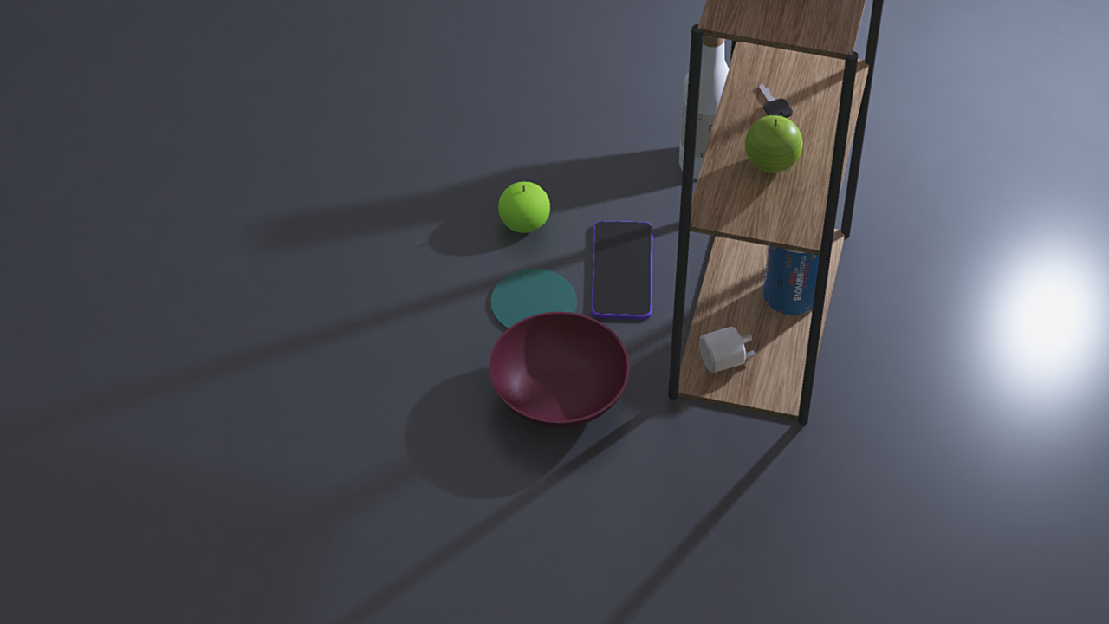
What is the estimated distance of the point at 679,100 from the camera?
10.387ft

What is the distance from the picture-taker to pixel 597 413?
9.155ft

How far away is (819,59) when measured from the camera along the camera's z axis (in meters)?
2.796

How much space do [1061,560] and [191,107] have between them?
1216 millimetres

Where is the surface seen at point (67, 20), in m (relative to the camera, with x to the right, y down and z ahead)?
(-0.633, -0.379, 3.252)

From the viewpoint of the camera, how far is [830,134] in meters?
2.723

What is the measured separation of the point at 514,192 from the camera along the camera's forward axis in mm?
2991

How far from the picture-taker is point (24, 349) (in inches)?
114.52

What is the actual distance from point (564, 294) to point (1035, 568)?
63.8 cm

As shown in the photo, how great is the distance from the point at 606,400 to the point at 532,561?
22.3 centimetres

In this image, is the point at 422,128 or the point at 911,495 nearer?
the point at 911,495

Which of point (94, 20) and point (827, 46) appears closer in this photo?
point (827, 46)

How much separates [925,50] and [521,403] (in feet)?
2.539

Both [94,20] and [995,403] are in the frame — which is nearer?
[995,403]

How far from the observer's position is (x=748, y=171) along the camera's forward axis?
268.9 cm

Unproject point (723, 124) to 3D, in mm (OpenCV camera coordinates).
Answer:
(185, -205, 2732)

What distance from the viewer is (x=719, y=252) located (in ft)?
9.829
